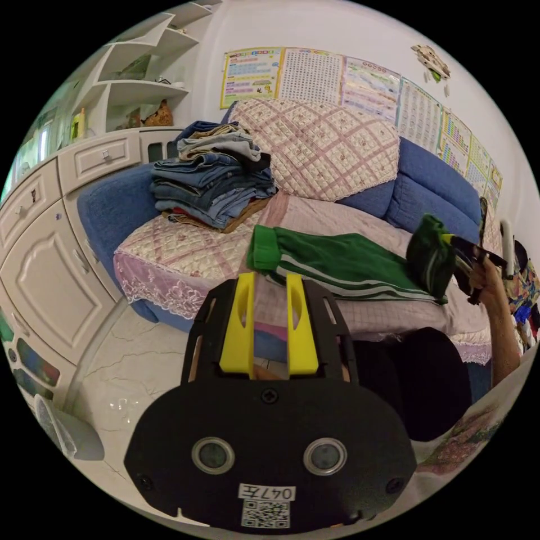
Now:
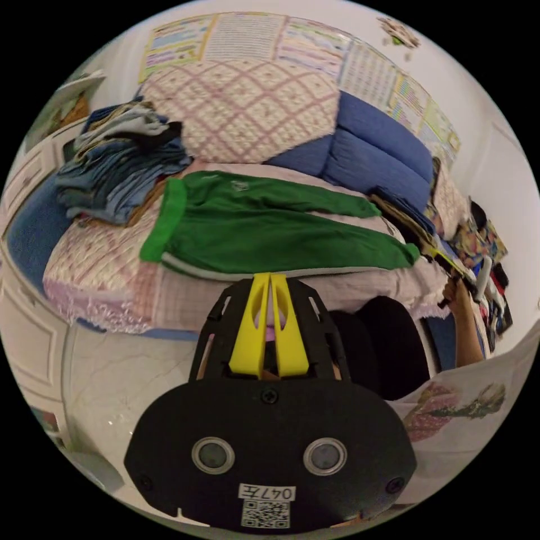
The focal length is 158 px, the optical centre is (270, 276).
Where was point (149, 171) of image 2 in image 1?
[246, 191]
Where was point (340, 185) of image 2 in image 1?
[400, 228]
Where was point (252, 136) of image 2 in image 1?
[330, 177]
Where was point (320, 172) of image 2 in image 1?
[384, 214]
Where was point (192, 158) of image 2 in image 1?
[277, 189]
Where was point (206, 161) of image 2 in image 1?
[288, 193]
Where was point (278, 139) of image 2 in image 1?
[351, 182]
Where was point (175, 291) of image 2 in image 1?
[281, 292]
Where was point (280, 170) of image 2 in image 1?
[351, 209]
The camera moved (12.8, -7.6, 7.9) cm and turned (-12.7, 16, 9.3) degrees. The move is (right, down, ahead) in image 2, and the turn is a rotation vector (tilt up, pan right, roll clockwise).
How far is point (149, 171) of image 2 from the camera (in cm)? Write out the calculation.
Same point in image 1: (246, 191)
Lens distortion: too large to triangulate
Estimated depth ~ 44.6 cm
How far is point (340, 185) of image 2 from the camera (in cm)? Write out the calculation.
Same point in image 1: (400, 228)
Lens distortion: too large to triangulate
Estimated depth ~ 94.8 cm
